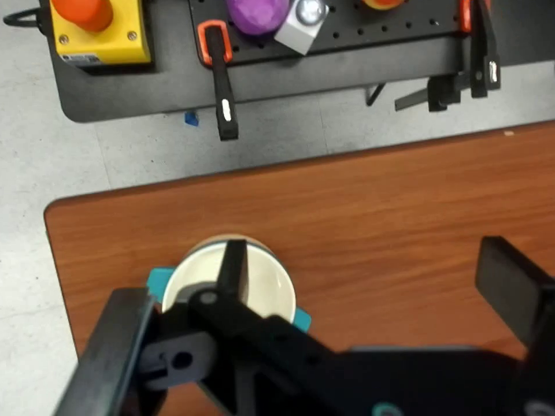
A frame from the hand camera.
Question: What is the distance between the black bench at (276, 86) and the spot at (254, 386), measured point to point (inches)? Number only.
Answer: 15.2

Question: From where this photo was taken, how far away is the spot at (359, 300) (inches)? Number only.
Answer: 18.7

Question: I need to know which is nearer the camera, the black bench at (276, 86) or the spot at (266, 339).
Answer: spot at (266, 339)

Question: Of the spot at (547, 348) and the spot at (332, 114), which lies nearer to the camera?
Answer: spot at (547, 348)

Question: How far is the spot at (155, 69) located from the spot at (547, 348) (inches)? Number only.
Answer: 16.7

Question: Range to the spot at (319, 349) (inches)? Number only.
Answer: 3.4

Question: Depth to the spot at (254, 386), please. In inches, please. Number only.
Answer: 3.8

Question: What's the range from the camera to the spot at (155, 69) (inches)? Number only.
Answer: 17.0

